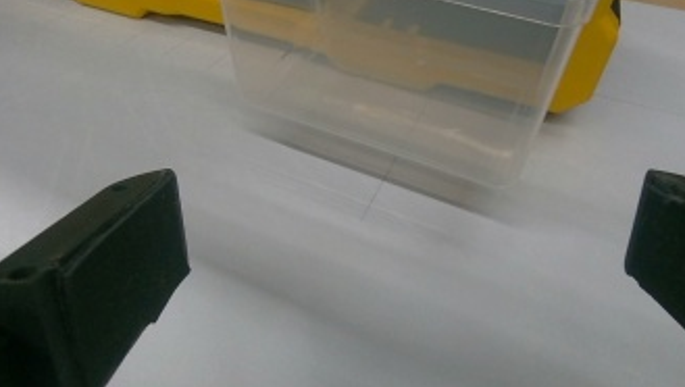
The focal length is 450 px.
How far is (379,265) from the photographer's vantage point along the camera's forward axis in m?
0.165

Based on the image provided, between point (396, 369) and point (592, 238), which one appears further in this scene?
point (592, 238)

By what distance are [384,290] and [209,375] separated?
61mm

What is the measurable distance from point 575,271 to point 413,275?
61 mm

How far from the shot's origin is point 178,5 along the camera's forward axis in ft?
0.880

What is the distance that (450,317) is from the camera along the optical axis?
0.151 metres

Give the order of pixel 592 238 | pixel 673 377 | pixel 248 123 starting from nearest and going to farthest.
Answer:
pixel 673 377, pixel 592 238, pixel 248 123

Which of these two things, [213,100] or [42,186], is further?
[213,100]

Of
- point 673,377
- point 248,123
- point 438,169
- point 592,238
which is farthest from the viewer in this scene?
point 248,123

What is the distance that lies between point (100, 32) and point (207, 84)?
9.3cm

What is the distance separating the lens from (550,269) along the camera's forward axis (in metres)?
0.163

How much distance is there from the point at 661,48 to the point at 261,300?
290mm

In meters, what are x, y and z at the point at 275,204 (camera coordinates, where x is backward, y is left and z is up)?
(-0.184, 0.026, -0.004)

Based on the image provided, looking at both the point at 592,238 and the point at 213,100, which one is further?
the point at 213,100

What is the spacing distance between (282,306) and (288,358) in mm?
18

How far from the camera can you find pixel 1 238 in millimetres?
171

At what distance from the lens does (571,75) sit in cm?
19.4

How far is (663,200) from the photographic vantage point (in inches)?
2.93

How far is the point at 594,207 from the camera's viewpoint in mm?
183

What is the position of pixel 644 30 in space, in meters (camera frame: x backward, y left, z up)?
(-0.292, -0.207, 0.112)

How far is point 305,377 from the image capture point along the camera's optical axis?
0.451 ft

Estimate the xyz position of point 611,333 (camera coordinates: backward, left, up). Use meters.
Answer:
(-0.147, -0.089, -0.047)

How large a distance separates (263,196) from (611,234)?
0.458 feet
